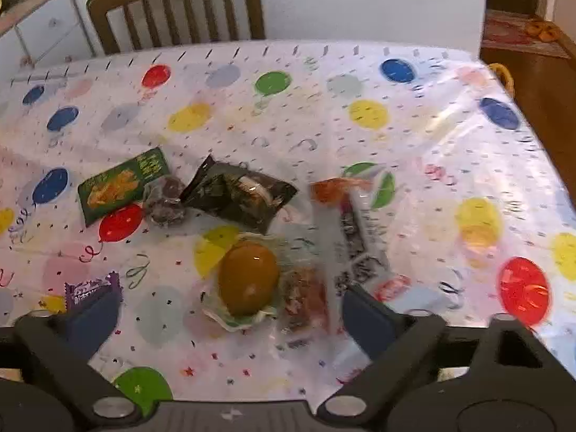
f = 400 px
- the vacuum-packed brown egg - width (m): 0.038
